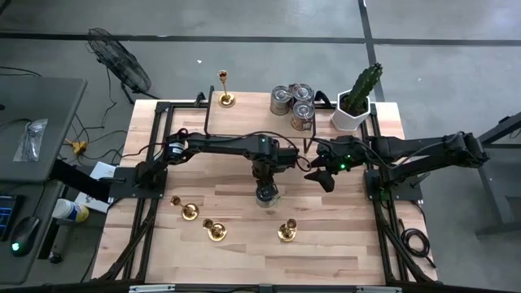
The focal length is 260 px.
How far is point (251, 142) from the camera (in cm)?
73.2
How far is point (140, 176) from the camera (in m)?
0.889
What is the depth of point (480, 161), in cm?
69.2
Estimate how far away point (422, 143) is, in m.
0.695
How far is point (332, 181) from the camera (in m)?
0.774
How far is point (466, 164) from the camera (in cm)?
70.8
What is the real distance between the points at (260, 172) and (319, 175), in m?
0.189
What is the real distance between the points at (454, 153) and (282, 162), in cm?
45.9
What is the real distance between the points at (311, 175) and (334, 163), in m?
0.083
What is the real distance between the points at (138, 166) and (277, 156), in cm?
50.9
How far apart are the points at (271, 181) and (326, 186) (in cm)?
19.7
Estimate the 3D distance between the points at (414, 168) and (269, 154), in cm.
49.0
